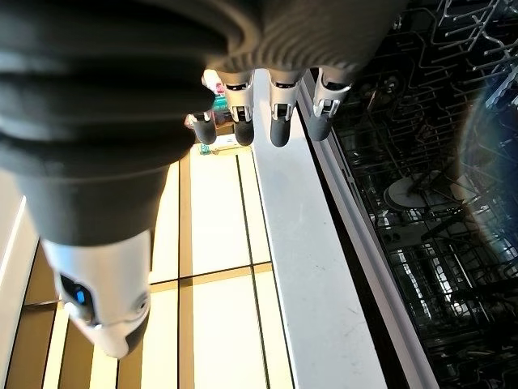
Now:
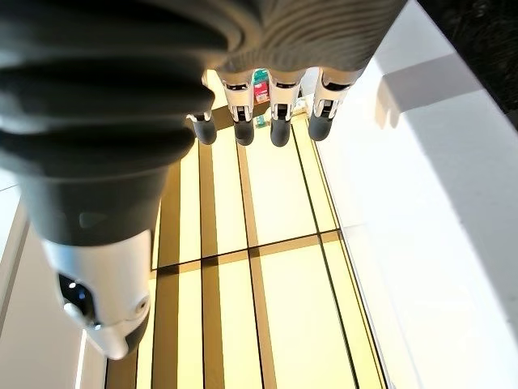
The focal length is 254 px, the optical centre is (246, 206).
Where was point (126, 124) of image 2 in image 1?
on the gripper
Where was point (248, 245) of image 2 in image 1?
[179, 276]
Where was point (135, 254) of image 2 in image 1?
on the gripper
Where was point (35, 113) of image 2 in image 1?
on the gripper
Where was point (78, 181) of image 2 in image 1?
on the gripper
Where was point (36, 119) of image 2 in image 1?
on the gripper
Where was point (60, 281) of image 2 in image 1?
on the gripper
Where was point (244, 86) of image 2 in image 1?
on the gripper
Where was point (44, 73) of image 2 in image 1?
on the gripper
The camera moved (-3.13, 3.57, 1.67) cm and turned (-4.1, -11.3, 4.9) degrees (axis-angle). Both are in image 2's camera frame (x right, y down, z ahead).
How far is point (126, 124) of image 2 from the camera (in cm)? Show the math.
Same point in image 1: it moves with the camera, so can't triangulate
Depth ≈ 5.8 cm
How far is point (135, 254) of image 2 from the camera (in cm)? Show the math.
Same point in image 1: it moves with the camera, so can't triangulate
Depth ≈ 7.6 cm
